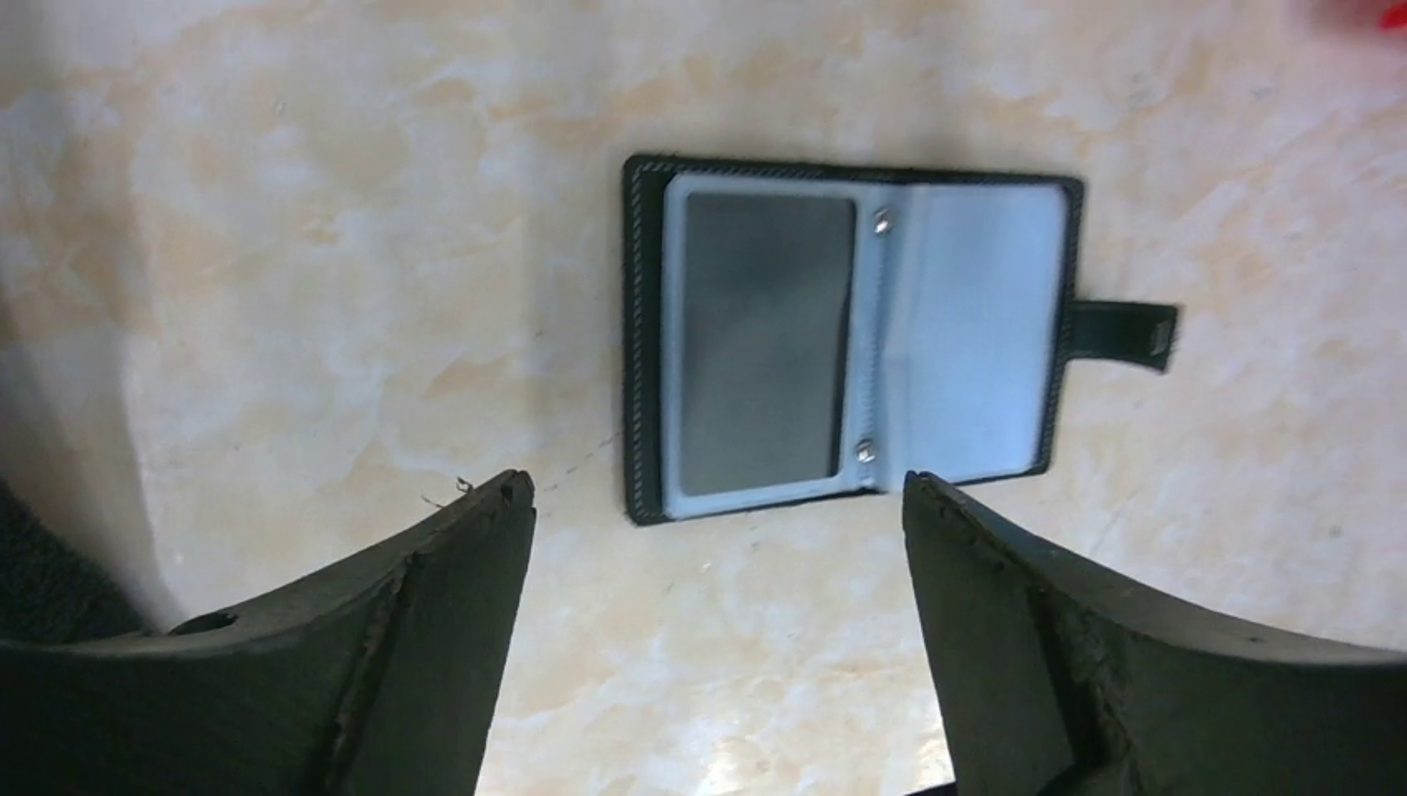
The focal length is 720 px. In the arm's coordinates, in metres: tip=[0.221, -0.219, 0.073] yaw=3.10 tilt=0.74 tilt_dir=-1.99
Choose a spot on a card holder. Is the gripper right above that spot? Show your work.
Card holder: pixel (856, 319)
Going straight down, the gripper lands at: (651, 429)
Gap right in the image ~ 0.063 m
Gap up in the image ~ 0.030 m
Image right, in the arm's axes = (cos(yaw), sin(yaw)) = (cos(3.10), sin(3.10)) = (-0.999, 0.042)
Image up, in the arm's axes = (-sin(yaw), cos(yaw)) = (-0.042, -0.999)
Move = gap right * image right + gap up * image up = 0.063 * (-0.999, 0.042) + 0.030 * (-0.042, -0.999) = (-0.064, -0.027) m
Goal = tip + move = (0.221, -0.219) + (-0.064, -0.027) = (0.157, -0.246) m
Distance to move = sqrt((-0.064)**2 + (-0.027)**2) = 0.069 m
Lined up (within 0.02 m)? 0.069 >= 0.02, so no
